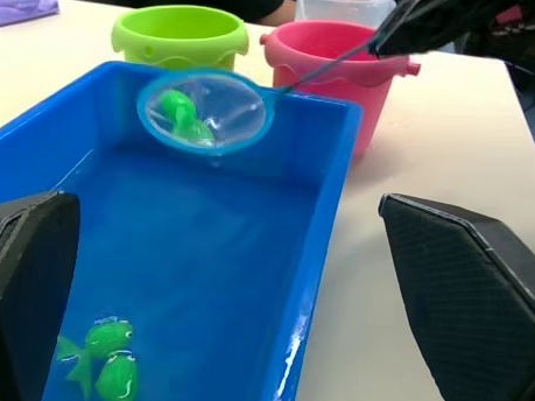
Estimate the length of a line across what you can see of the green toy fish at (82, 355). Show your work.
Real size ≈ 3.6 cm
Endpoints: (66, 378), (110, 317)
Size in the image = √((110 - 66)² + (378 - 317)²) = 75 px
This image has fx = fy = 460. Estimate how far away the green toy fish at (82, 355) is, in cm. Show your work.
Depth = focal length × real size / size in the image = 460 × 3.6 / 75 = 22.1 cm
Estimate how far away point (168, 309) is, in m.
0.24
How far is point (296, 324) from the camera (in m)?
0.17
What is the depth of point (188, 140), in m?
0.29
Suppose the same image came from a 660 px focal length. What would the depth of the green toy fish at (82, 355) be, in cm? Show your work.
Depth = focal length × real size / size in the image = 660 × 3.6 / 75 = 31.7 cm
